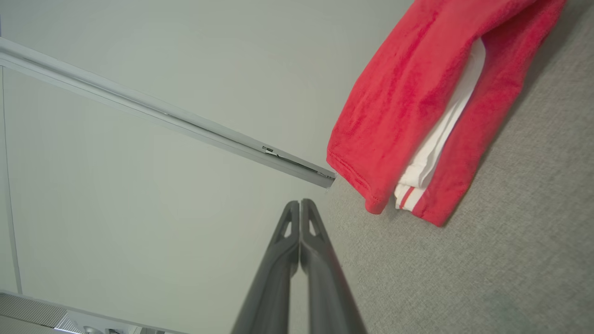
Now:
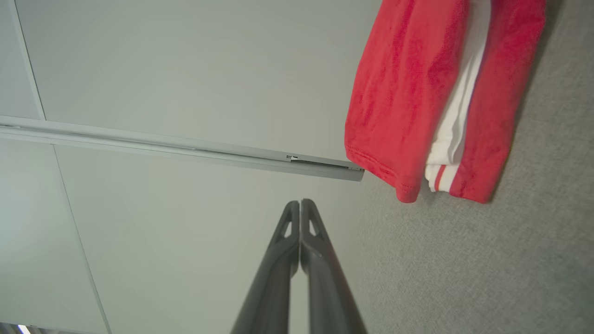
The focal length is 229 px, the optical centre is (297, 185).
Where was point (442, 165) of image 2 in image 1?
[412, 187]
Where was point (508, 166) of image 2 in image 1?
[465, 199]
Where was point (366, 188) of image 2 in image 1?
[335, 195]
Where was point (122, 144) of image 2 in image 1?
[85, 88]
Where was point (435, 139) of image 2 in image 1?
[411, 163]
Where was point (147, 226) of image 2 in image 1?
[92, 184]
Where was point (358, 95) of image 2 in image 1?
[351, 106]
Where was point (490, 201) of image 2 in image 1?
[443, 226]
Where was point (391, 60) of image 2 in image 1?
[389, 83]
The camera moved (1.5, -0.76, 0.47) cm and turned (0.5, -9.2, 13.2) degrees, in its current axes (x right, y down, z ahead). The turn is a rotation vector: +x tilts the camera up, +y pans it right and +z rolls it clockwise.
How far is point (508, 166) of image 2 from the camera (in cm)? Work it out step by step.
Match in image 1: (465, 199)
Lens distortion: too large to triangulate
Depth ≈ 14.3 cm
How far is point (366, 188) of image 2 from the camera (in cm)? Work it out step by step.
Match in image 1: (335, 195)
Lens distortion: small
Corrected for the turn = (335, 195) rotated by (-0.5, 9.2, -13.2) degrees = (375, 184)
Parallax in x = 375 - 366 = 9 px, too small to triangulate
Depth ≈ 38.2 cm
